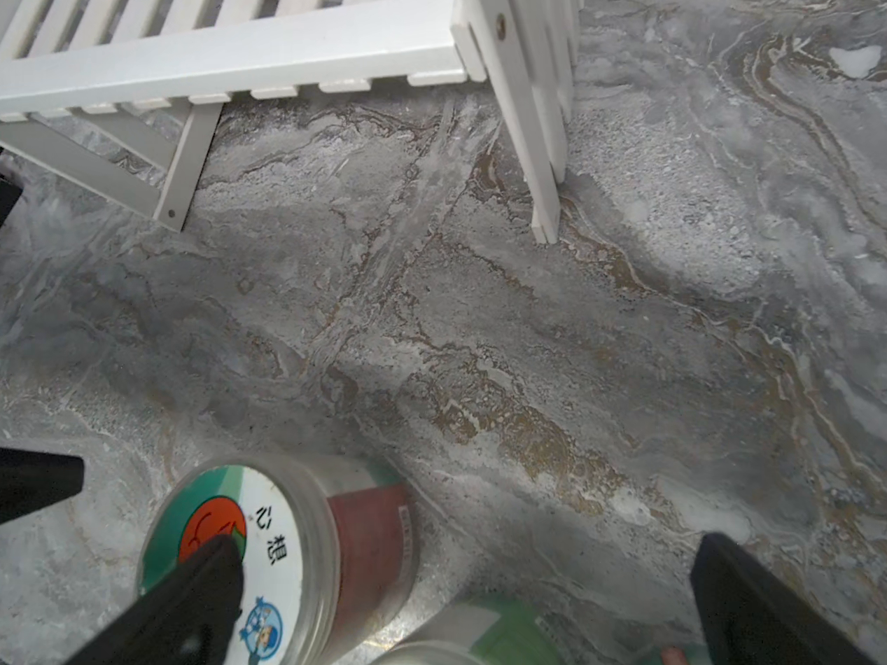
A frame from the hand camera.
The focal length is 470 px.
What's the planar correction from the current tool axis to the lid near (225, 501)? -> 97 millimetres left, 61 millimetres down
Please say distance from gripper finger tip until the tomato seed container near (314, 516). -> 105 millimetres
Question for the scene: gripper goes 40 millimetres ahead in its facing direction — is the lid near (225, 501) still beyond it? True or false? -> true
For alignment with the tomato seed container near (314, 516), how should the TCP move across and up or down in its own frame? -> 60 millimetres left, 60 millimetres down
